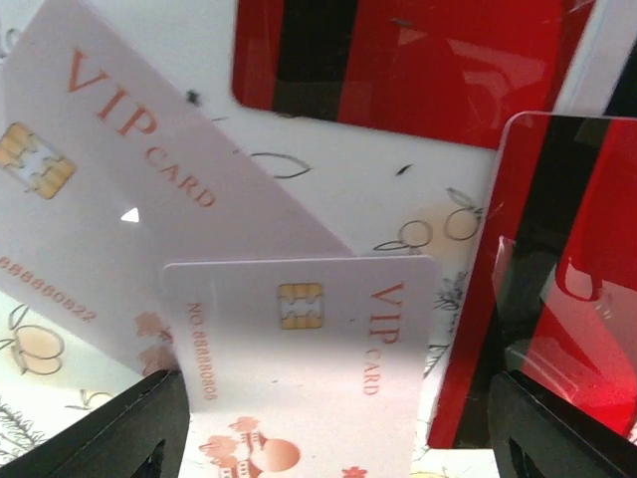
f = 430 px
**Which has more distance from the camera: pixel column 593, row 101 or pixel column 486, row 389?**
pixel column 486, row 389

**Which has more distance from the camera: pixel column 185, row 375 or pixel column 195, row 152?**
pixel column 185, row 375

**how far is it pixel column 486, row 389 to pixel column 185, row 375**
0.070 meters

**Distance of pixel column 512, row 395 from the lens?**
0.081 meters

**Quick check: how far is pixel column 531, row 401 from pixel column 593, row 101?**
0.052 meters

